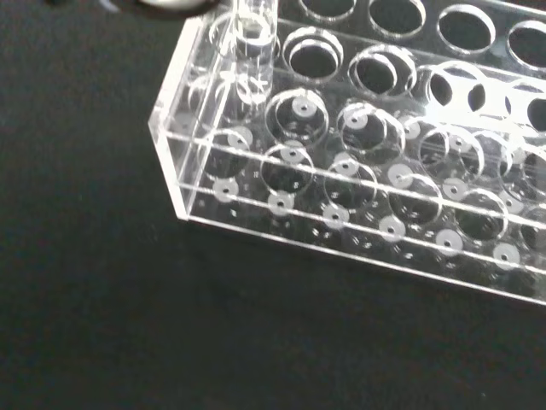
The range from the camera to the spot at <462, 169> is 24cm.
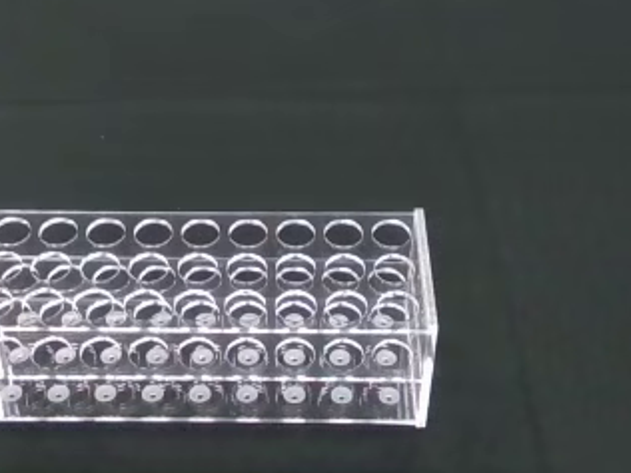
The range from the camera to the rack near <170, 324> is 63cm.
